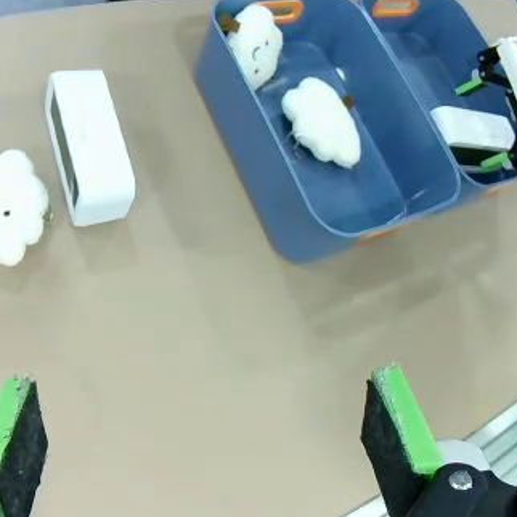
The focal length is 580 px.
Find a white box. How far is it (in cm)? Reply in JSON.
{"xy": [89, 145], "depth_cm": 47.3}
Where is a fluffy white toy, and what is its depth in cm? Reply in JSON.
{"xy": [325, 129], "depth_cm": 58.8}
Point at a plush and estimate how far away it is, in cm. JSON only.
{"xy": [4, 209], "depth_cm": 45.7}
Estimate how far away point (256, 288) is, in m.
0.552
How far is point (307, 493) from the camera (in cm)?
48.8
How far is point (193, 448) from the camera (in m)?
0.474
